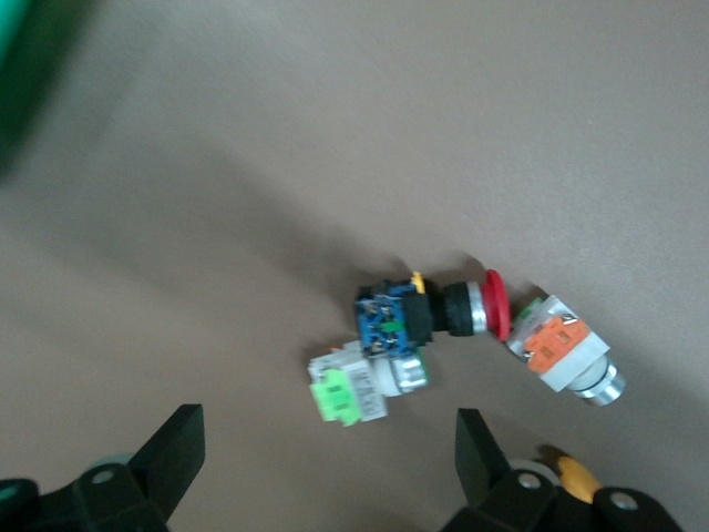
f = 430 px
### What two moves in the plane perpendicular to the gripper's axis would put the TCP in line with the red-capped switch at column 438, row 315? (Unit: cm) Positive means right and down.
[5.1, -3.4]

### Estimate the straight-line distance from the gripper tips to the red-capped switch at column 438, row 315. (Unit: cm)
8.7

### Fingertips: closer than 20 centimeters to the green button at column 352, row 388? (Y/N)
Y.

